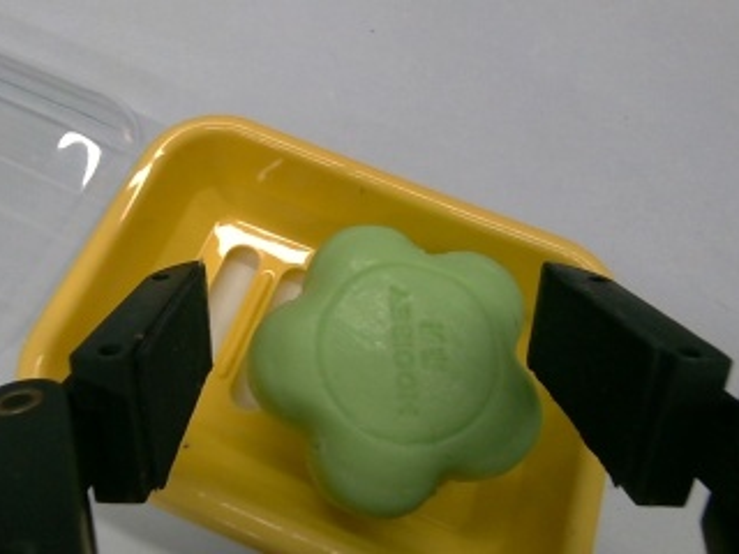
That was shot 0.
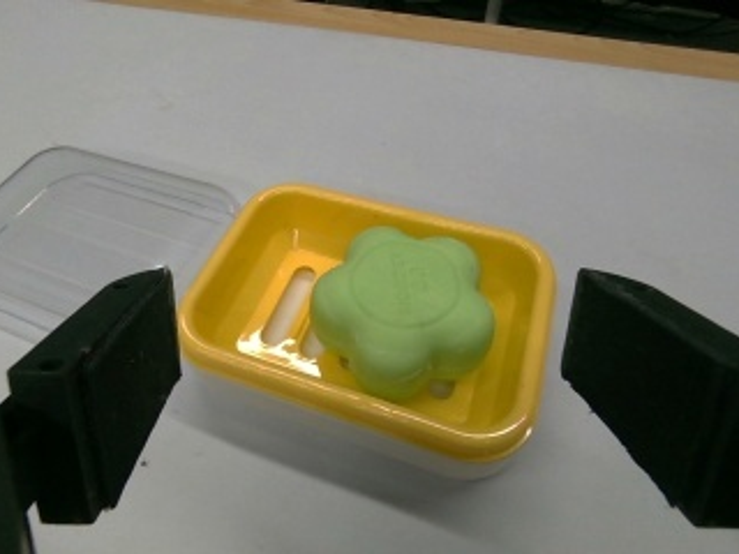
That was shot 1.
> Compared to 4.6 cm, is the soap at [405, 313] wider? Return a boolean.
true
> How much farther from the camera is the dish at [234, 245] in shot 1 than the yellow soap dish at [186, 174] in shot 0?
7.0 cm
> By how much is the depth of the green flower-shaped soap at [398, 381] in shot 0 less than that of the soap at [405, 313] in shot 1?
6.5 cm
